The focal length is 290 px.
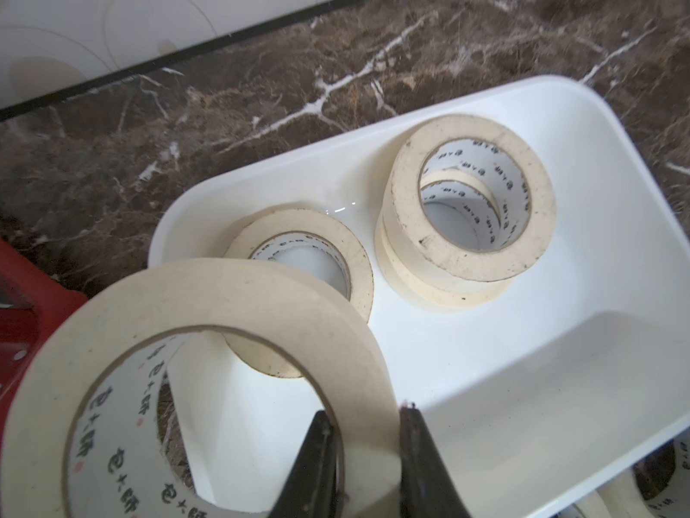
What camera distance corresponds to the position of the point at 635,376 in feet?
0.696

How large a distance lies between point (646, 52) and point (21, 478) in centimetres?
57.0

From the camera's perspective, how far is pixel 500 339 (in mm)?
245

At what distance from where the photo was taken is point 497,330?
24.7 centimetres

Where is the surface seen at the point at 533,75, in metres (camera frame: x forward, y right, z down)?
(0.307, 0.210, -0.191)

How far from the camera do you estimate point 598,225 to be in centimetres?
24.2

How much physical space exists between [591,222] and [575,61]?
0.637 feet

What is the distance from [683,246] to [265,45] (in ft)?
1.307

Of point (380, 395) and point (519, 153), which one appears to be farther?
point (519, 153)

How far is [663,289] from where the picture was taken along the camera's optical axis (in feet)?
0.686

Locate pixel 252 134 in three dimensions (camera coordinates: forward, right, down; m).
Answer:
(0.284, -0.087, -0.111)

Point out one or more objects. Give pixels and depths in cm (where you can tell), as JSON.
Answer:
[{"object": "single roll", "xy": [359, 277], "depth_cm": 21.6}, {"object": "held roll", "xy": [224, 296]}]

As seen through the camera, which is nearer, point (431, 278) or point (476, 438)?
point (431, 278)

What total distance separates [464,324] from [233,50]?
0.337 meters

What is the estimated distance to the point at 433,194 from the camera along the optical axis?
0.829ft

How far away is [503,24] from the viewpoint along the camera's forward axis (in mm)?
320

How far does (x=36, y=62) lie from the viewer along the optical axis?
0.952 feet

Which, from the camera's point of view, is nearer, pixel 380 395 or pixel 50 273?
pixel 380 395
